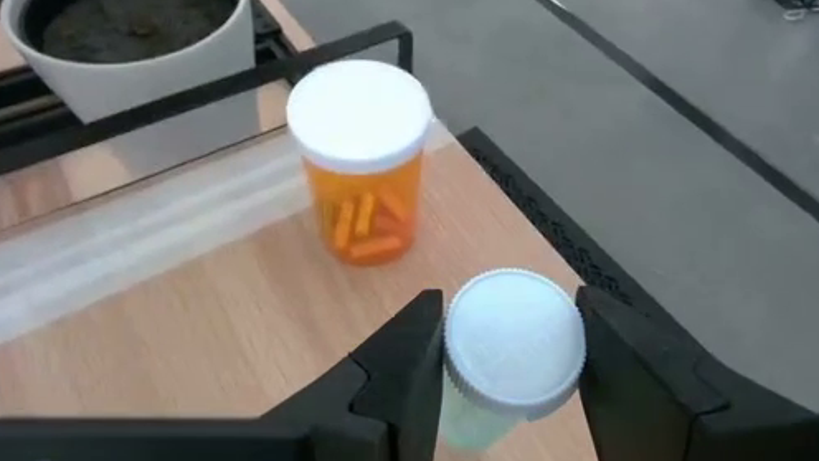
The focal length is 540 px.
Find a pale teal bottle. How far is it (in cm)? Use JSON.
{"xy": [507, 354], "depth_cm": 9.2}
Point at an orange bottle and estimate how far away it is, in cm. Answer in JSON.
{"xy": [359, 157], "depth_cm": 15.4}
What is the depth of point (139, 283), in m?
0.19
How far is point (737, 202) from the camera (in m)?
1.56
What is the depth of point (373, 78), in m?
0.17
